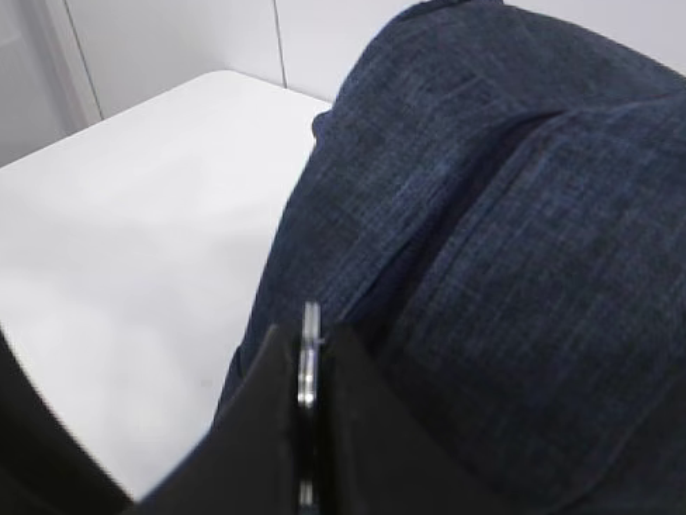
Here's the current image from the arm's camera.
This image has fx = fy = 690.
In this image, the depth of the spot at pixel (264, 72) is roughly 74.5 cm.
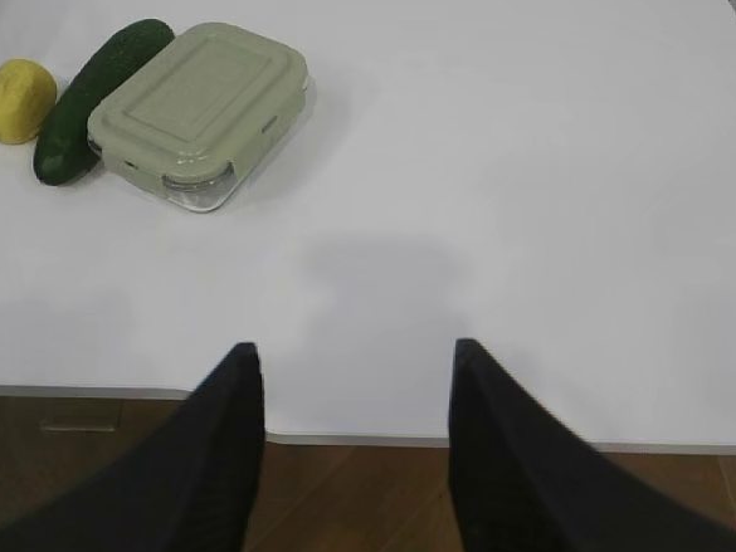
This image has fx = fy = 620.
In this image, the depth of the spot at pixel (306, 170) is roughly 44.3 cm.
